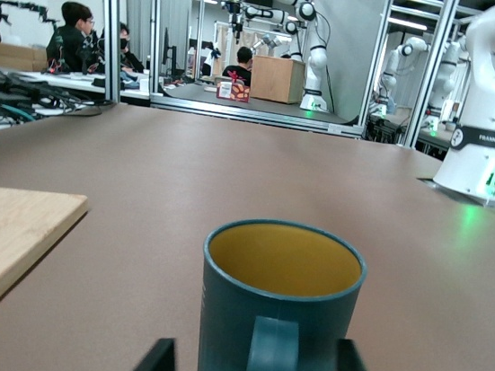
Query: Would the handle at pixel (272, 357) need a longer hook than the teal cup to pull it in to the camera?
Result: no
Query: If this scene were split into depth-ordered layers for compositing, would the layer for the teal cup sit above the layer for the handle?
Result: no
